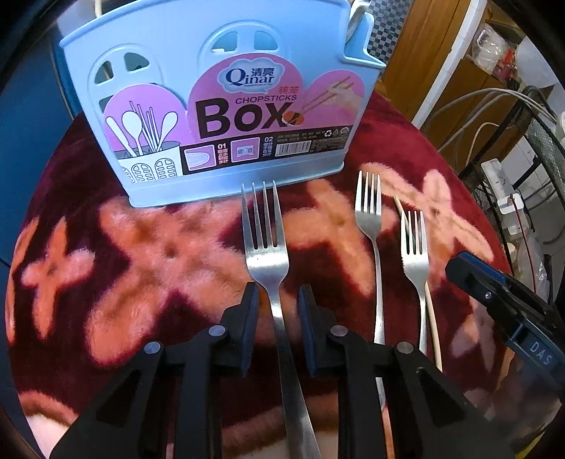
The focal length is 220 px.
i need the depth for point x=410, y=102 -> The camera is 1064 mm from point x=410, y=102.
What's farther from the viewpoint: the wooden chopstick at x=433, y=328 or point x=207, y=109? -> The wooden chopstick at x=433, y=328, I'd say.
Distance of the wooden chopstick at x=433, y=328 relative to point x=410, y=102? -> Looks like 1543 mm.
